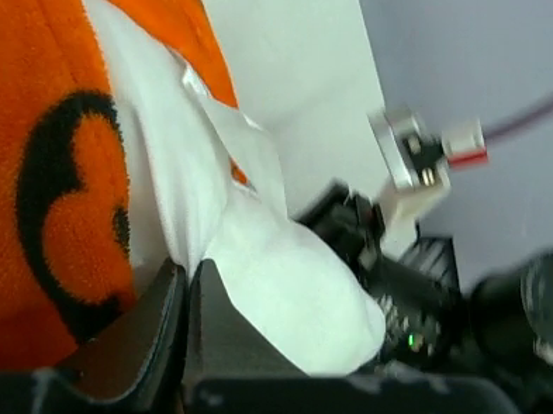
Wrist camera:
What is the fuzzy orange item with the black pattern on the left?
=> A piece of plush fabric.
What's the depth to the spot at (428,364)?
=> 0.305 m
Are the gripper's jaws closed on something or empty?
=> The jaws are closed on a piece of fabric.
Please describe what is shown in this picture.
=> A dark gripper holds a piece of white fabric beside an orange, fuzzy fabric with a black design, while blurred robotic equipment and a cable appear on the right.
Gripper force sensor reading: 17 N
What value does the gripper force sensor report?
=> 17 N.
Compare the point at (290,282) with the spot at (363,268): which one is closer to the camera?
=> The point at (290,282)
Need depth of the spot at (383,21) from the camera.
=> 0.666 m
